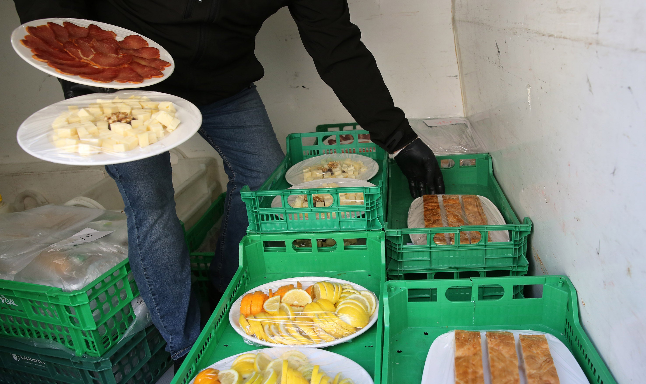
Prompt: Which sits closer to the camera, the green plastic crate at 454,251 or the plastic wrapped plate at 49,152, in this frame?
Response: the plastic wrapped plate

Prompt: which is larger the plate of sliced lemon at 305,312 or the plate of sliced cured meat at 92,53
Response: the plate of sliced cured meat

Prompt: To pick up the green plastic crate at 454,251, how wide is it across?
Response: 0.37 metres

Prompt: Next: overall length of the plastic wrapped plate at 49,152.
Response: 0.38 metres

